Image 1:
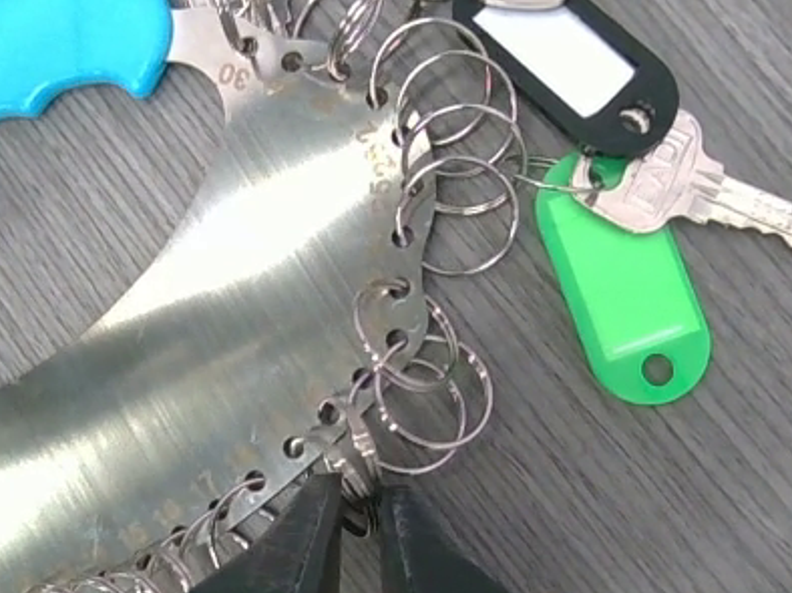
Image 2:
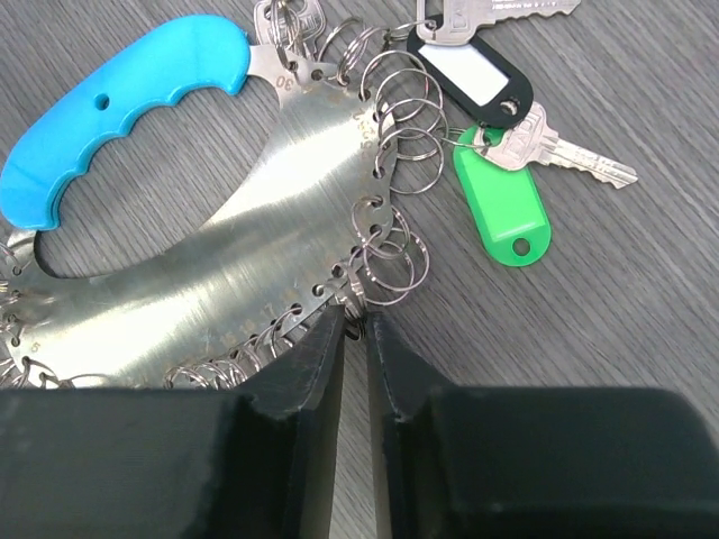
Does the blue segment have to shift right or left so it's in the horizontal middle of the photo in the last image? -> right
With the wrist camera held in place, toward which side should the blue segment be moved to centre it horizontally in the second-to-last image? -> right
